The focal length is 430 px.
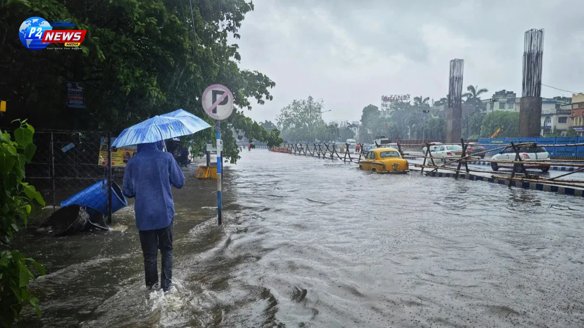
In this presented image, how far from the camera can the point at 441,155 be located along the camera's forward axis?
32.8 m

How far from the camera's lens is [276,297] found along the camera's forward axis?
462 cm

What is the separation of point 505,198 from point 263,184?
9043 millimetres

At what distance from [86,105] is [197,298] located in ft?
34.1

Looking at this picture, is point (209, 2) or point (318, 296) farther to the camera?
point (209, 2)

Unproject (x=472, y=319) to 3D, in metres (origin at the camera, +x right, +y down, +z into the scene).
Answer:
(1.68, 1.45, 4.00)

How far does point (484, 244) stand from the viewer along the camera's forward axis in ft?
22.4

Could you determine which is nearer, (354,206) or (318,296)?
(318,296)

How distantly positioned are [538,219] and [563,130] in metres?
67.4

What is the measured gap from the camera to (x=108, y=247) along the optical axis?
6758mm

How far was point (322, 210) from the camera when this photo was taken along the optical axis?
10.4 metres

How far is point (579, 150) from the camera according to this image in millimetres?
27422

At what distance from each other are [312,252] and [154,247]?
2624 mm

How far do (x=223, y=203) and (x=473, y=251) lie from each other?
714cm

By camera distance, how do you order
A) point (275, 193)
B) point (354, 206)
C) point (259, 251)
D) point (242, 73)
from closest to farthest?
1. point (259, 251)
2. point (354, 206)
3. point (275, 193)
4. point (242, 73)

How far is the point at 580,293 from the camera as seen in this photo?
4594mm

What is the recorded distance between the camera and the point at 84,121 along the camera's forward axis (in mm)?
14555

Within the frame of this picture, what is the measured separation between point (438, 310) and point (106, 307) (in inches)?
131

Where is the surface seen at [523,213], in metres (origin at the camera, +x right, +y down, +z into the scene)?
(5.15, 1.11, 9.55)

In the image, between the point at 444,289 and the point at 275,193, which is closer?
the point at 444,289

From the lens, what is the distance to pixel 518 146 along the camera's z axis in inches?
597

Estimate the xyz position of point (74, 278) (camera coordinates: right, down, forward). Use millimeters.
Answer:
(-2661, 1411, 5270)

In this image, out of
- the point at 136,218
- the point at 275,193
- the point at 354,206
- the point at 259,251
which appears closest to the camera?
the point at 136,218
